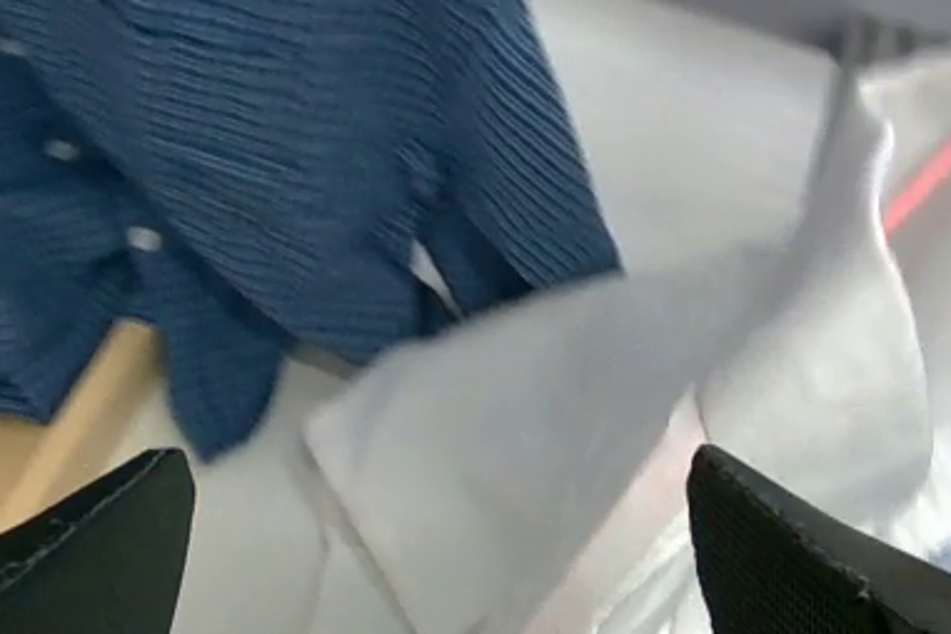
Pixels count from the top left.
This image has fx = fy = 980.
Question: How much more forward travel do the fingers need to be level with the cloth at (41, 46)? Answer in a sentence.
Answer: To be level with the cloth at (41, 46), the gripper must still advance 314 mm.

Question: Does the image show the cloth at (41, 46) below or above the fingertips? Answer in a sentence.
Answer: In the image, the cloth at (41, 46) is above the fingertips.

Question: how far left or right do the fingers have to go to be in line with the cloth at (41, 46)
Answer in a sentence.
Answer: The side-to-side move that centers the gripper on the cloth at (41, 46) is 181 mm left.

